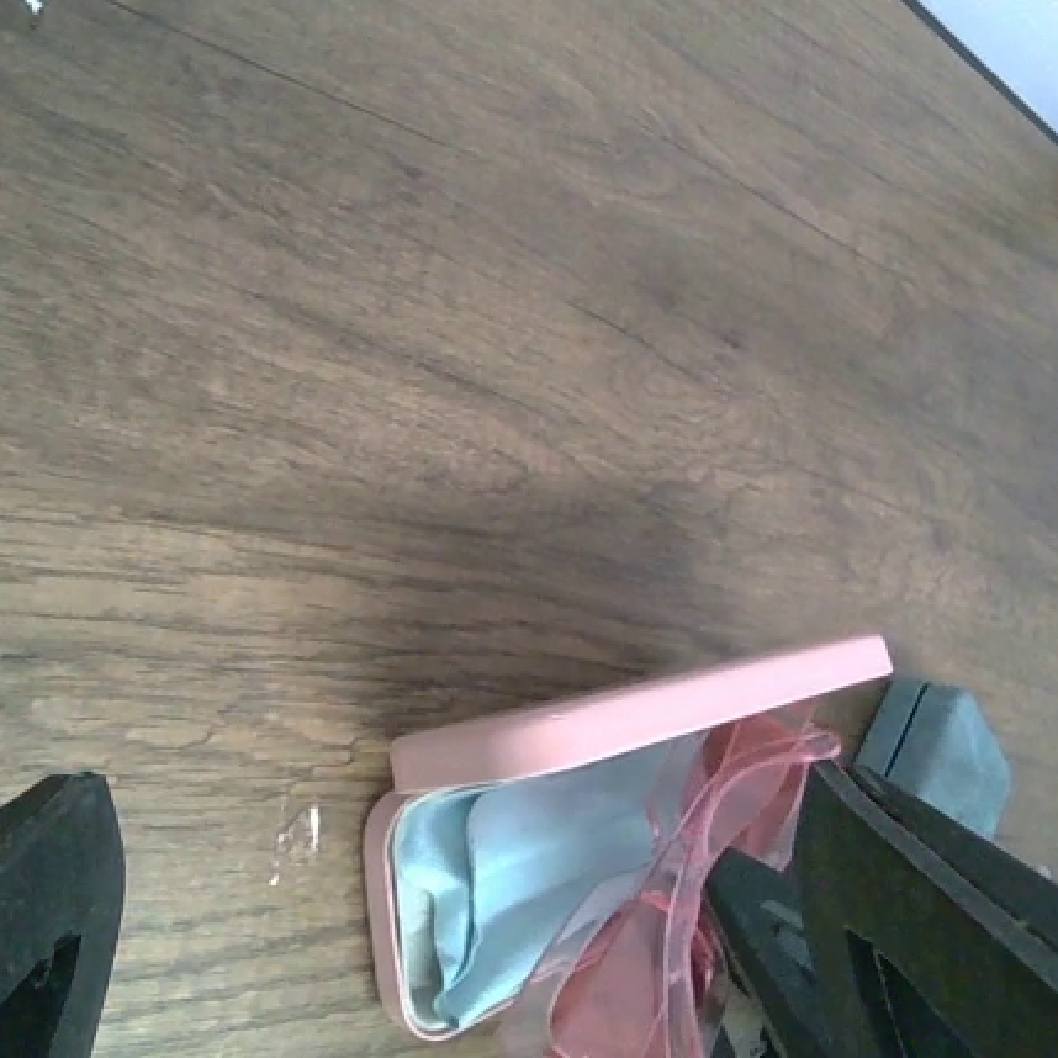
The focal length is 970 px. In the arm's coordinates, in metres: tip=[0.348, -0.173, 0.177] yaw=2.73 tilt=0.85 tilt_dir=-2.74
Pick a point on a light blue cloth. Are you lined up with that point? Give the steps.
Light blue cloth: at (506, 874)
Spot straight below the gripper: (17, 707)
Offset right in the image ≈ 0.146 m
Offset up in the image ≈ -0.061 m
Image right, in the arm's axes = (cos(yaw), sin(yaw)) = (cos(2.73), sin(2.73)) = (-0.916, 0.400)
Image up, in the arm's axes = (-sin(yaw), cos(yaw)) = (-0.400, -0.916)
Move = offset right · image right + offset up · image up = 0.146 · (-0.916, 0.400) + (-0.061) · (-0.400, -0.916) = (-0.109, 0.114) m
Goal = tip + move = (0.348, -0.173) + (-0.109, 0.114) = (0.239, -0.059) m
Length of the move = √((-0.109)² + 0.114²) = 0.158 m
Lined up (within 0.02 m)? 0.158 ≥ 0.02, so no
